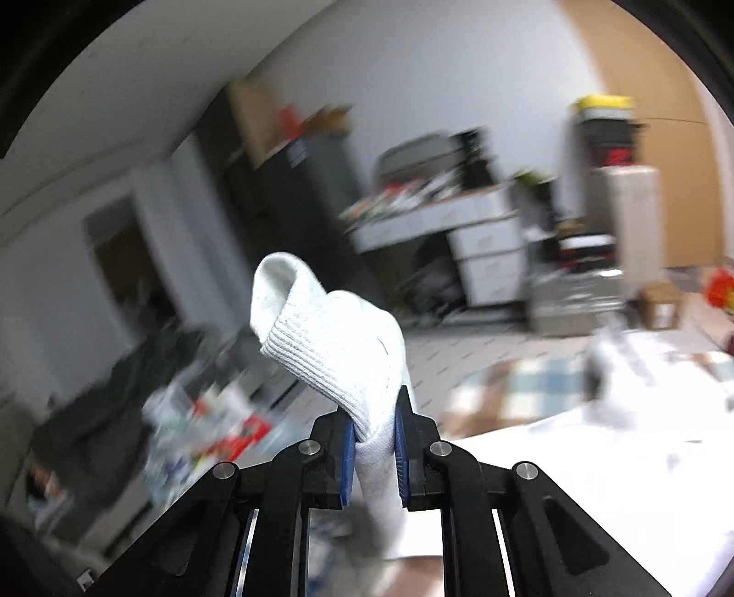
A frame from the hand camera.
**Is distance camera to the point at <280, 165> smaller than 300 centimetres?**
Yep.

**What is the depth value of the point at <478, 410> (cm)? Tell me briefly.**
The point at <478, 410> lies at roughly 49.5 centimetres from the camera.

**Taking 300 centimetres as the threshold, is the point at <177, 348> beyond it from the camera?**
Nope.

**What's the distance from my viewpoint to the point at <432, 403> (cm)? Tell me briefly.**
In camera coordinates, the point at <432, 403> has a depth of 112.6 centimetres.

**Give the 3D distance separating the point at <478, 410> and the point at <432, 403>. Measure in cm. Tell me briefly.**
A string stretched from the point at <478, 410> to the point at <432, 403> would measure 65.6 centimetres.

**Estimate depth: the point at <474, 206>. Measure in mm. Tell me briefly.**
Seen from the camera, the point at <474, 206> lies at a depth of 1199 millimetres.

